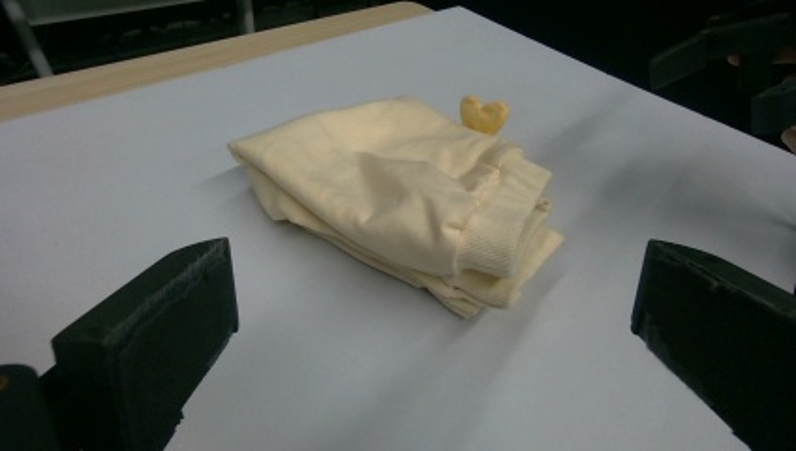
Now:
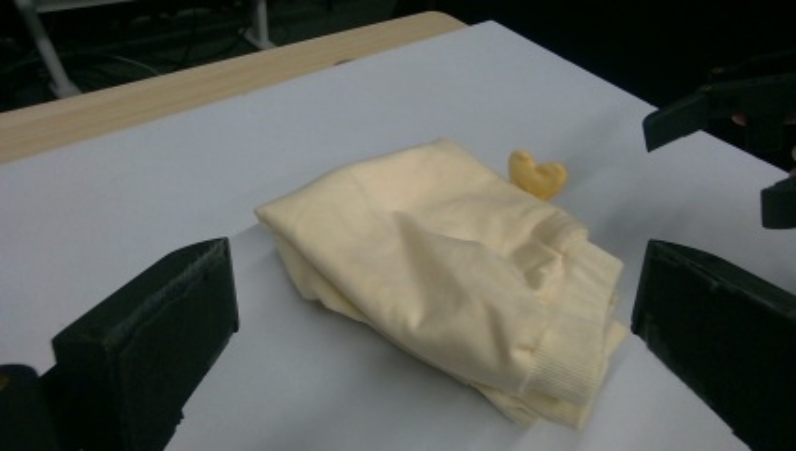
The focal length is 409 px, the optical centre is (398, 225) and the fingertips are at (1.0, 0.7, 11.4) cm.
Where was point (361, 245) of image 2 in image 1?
[323, 170]
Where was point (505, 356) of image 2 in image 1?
[438, 234]
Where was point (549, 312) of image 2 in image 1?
[480, 206]
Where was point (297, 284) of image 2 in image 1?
[267, 209]
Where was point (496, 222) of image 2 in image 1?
[446, 154]
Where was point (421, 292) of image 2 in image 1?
[373, 201]
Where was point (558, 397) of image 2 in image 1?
[487, 270]
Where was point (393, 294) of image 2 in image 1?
[347, 200]
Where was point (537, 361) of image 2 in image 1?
[466, 237]
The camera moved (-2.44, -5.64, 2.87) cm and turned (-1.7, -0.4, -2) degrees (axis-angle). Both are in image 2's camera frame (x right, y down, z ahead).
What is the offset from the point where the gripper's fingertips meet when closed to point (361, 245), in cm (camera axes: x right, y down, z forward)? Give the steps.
In image 1: (323, 170)
Lens distortion: small
Without the rotation = (323, 170) rotated by (1.7, 0.4, 2) degrees = (328, 155)
Shift in y = 155 - 245 = -90 px
Pixels from centre = 155 - 225 = -70 px
Depth = (focal length × move down - pixels from centre × move ahead) / shift = (409 × (-5.64) - (-70) × 2.87) / (-90) = (-2306.76 - (-200.9)) / (-90) = -2105.86 / (-90) = 23.4 cm
Right of the camera = (x - centre x) × depth / focal length = (361 - 398) × 23.4 / 409 = -2.1 cm
Down from the camera = (y - centre y) × depth / focal length = (245 - 225) × 23.4 / 409 = 1.1 cm
Offset = (right, down, depth) - fingertips = (-2.1, 1.1, 23.4) - (1.0, 0.7, 11.4) = (-3.1, 0.4, 12.0) cm
Would the fingertips close on that exact spot? no
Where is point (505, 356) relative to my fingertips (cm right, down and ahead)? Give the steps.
In image 1: (438, 234)
Lens distortion: small
Without the rotation = (438, 234) rotated by (1.7, 0.4, 2) degrees = (441, 223)
Shift in y = 223 - 356 = -133 px
Pixels from centre = 223 - 225 = -2 px
Depth = (focal length × move down - pixels from centre × move ahead) / shift = (409 × (-5.64) - (-2) × 2.87) / (-133) = (-2306.76 - (-5.74)) / (-133) = -2301.02 / (-133) = 17.3 cm
Right of the camera = (x - centre x) × depth / focal length = (505 - 398) × 17.3 / 409 = 4.5 cm
Down from the camera = (y - centre y) × depth / focal length = (356 - 225) × 17.3 / 409 = 5.5 cm
Offset = (right, down, depth) - fingertips = (4.5, 5.5, 17.3) - (1.0, 0.7, 11.4) = (3.5, 4.8, 5.9) cm
Would the fingertips close on that exact spot? no
